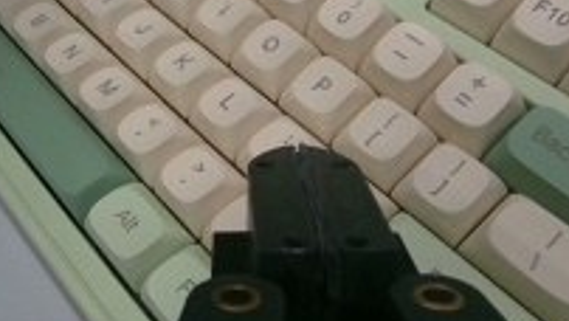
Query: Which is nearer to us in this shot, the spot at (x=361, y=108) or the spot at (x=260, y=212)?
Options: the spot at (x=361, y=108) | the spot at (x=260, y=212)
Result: the spot at (x=260, y=212)
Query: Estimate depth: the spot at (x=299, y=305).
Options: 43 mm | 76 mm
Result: 76 mm
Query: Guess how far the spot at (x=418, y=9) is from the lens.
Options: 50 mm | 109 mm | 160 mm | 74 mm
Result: 160 mm
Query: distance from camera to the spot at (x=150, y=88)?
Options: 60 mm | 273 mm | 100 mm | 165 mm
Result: 165 mm
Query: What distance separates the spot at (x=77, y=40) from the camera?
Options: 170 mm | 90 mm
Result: 170 mm
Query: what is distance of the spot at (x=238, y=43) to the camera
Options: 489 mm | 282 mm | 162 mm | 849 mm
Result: 162 mm
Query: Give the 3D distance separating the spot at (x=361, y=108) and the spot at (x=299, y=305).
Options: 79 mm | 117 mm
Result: 79 mm
